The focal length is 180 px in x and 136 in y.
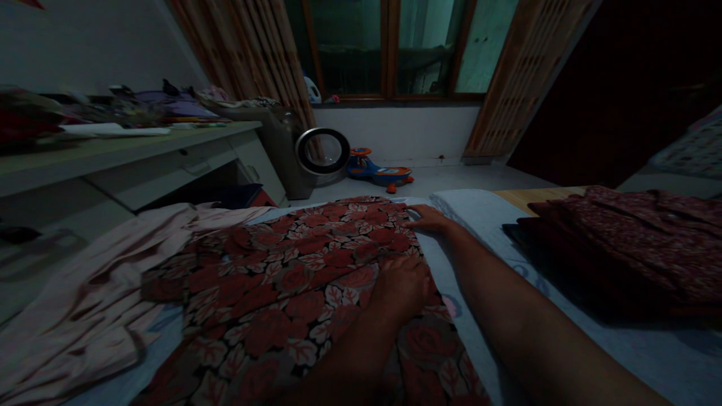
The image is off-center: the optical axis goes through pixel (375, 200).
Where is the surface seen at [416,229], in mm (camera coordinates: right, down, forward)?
(105, 99, 451)

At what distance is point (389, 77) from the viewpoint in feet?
5.336

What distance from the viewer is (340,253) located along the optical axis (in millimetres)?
374

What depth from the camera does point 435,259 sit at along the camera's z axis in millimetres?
367

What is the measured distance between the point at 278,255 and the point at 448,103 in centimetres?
229.0

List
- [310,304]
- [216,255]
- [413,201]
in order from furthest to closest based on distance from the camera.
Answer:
1. [413,201]
2. [216,255]
3. [310,304]

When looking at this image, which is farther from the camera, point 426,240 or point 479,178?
point 479,178

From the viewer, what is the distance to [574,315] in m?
0.255

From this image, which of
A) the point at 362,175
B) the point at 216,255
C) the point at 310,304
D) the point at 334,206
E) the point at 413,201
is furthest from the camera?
the point at 362,175

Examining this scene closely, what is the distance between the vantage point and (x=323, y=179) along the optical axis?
1.938m

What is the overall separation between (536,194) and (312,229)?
0.722 meters

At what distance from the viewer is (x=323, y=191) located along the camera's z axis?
1796 mm

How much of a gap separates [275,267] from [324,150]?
1.574 metres

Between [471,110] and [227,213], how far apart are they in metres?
2.384

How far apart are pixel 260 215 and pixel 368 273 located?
40.5 cm

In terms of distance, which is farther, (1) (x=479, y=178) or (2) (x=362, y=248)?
(1) (x=479, y=178)

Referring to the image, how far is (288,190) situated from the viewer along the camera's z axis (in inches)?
54.78

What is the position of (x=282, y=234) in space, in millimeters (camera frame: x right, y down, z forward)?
(-234, 113, 437)

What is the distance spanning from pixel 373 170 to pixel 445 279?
5.106 ft

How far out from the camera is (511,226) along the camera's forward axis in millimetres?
398

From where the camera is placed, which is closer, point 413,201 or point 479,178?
point 413,201

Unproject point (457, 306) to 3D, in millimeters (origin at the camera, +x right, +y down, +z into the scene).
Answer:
(131, 227, 282)

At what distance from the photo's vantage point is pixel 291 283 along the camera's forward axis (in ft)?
1.044
